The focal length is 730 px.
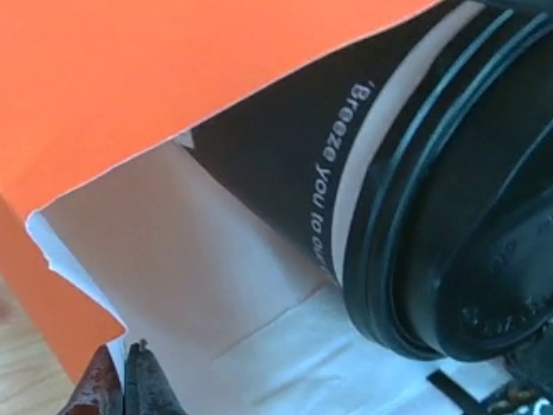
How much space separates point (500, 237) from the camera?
0.15 meters

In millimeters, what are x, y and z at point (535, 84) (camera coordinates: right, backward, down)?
(43, -139, -21)

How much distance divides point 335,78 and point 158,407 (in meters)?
0.08

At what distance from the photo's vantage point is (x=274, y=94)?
0.17 metres

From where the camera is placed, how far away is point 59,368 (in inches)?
13.38

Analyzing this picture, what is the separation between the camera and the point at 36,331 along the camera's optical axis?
33.8 cm

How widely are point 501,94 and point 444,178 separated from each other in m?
0.02

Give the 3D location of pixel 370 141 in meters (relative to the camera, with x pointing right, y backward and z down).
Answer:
(0.017, -0.143, -0.012)

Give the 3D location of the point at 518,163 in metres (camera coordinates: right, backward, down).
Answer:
(0.041, -0.140, -0.007)

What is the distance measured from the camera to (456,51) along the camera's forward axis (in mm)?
140

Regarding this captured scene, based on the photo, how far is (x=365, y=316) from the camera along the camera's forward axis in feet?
0.51

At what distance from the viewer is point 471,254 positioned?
0.491 ft

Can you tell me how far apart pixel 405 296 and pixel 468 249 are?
1.5 centimetres

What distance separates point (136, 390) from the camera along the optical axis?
0.11 metres

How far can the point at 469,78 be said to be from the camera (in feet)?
0.45
